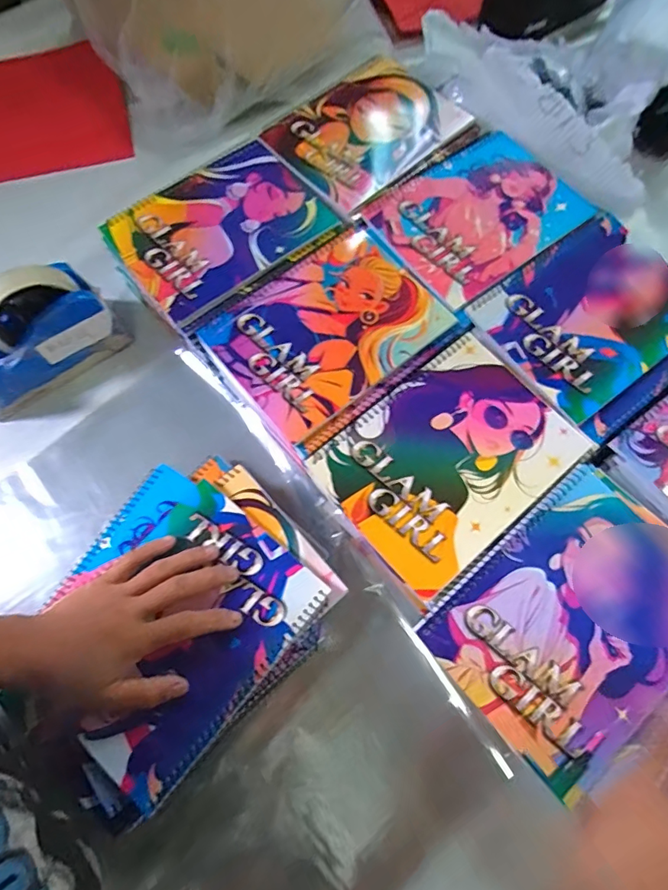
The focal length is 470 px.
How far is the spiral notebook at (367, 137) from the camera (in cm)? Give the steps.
Edge pixels: (261, 138), (473, 119)
Physical span ~ 23.6 cm
Apparent span = sqrt((473 - 261)**2 + (138 - 119)**2) = 213 px
Depth = focal length * physical span / apparent span = 470 * 23.6 / 213 = 52.1 cm
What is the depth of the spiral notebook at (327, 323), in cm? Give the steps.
Edge pixels: (243, 393), (407, 268)
Physical span ~ 19.1 cm
Apparent span = sqrt((407 - 243)**2 + (393 - 268)**2) = 206 px
Depth = focal length * physical span / apparent span = 470 * 19.1 / 206 = 43.6 cm
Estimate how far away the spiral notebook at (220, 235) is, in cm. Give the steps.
Edge pixels: (135, 284), (297, 174)
Physical span ~ 19.7 cm
Apparent span = sqrt((297 - 135)**2 + (284 - 174)**2) = 196 px
Depth = focal length * physical span / apparent span = 470 * 19.7 / 196 = 47.2 cm
